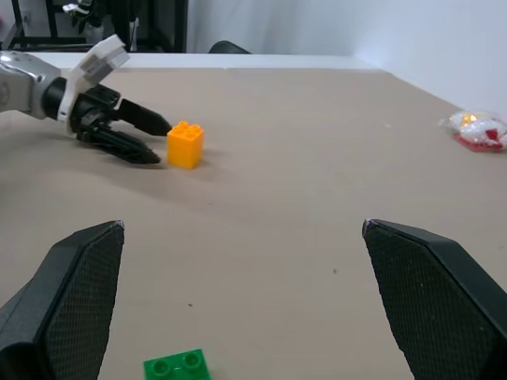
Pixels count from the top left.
Does the yellow-orange cube measure less than 6 cm from side to side? Yes or no?
Answer: Yes.
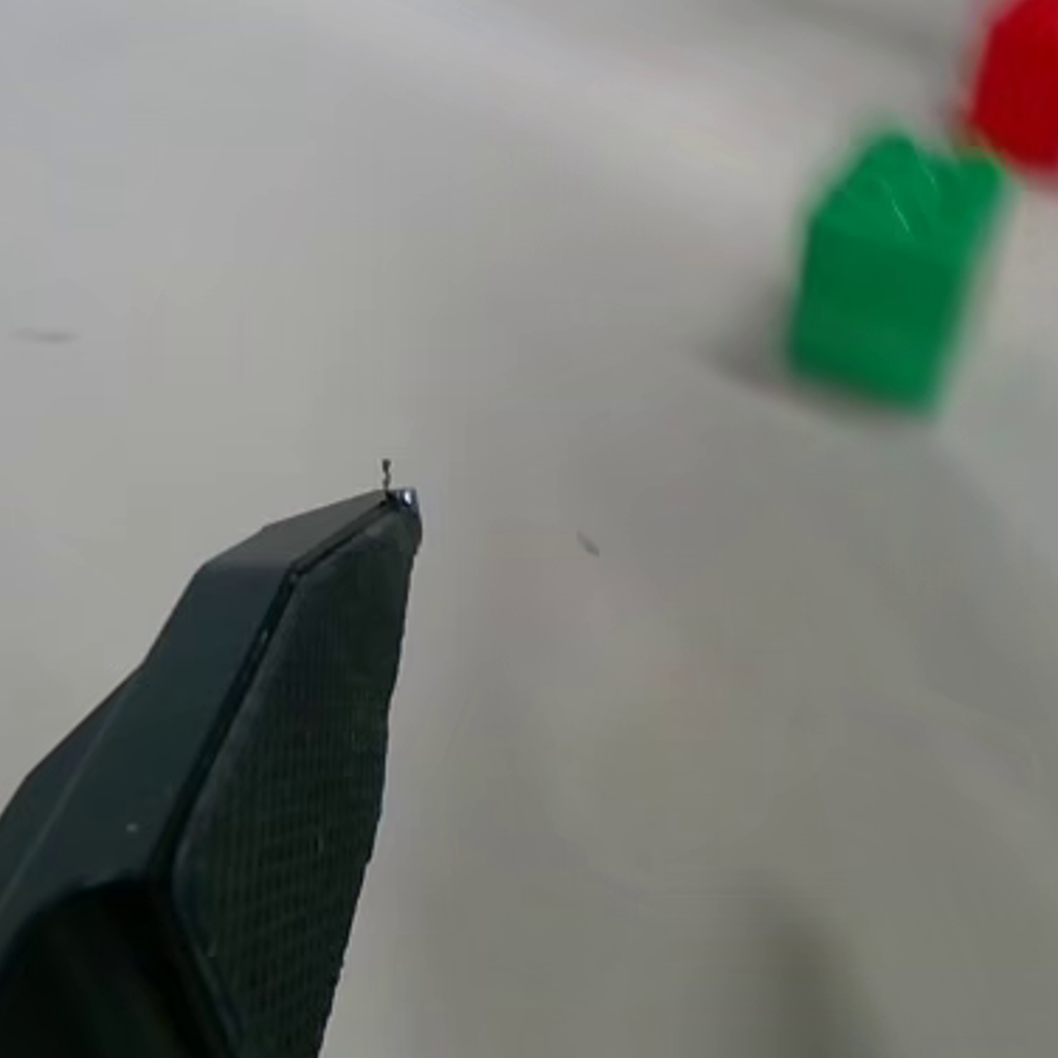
Does the green cube measure less than 1.5 cm from side to side? Yes or no?
Answer: No.
